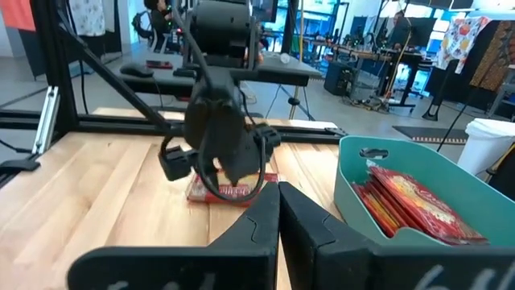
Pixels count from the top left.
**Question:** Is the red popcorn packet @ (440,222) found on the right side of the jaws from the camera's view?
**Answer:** yes

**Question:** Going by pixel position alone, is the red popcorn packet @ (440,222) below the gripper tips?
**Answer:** yes

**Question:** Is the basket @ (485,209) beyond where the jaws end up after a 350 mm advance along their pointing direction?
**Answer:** no

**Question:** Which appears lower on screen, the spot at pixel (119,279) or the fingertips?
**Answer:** the spot at pixel (119,279)

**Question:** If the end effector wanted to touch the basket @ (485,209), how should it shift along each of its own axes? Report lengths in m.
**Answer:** right by 0.316, down by 0.156, forward by 0.217

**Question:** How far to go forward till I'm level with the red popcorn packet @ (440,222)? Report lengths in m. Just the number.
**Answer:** 0.202

